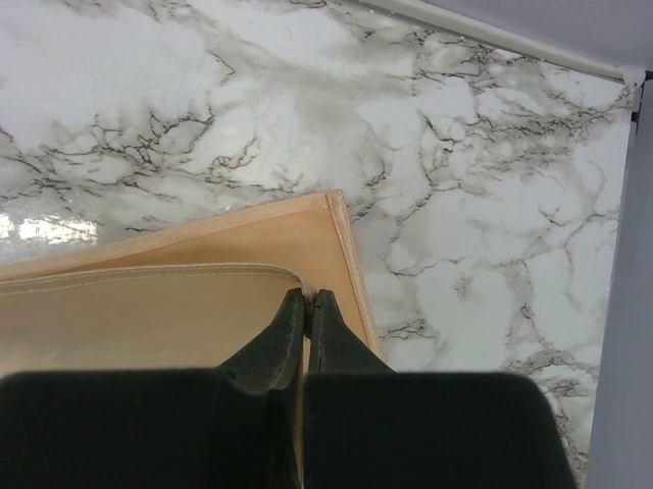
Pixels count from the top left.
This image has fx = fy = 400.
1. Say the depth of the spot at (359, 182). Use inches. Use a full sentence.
Measured from the camera, the spot at (359, 182) is 9.4 in away.
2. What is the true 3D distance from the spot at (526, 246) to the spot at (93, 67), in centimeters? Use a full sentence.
The actual distance between the spot at (526, 246) and the spot at (93, 67) is close to 28.4 cm.
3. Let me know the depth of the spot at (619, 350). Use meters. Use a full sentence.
Relative to the camera, the spot at (619, 350) sits at a depth of 0.334 m.
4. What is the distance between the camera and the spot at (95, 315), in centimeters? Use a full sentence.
Looking through the camera, the spot at (95, 315) is about 20.0 cm away.
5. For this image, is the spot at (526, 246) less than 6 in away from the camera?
No.
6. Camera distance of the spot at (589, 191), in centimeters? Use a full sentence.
The spot at (589, 191) has a depth from the camera of 30.2 cm.
